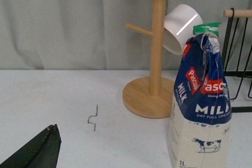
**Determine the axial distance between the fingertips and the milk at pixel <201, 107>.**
17 cm from the fingertips.

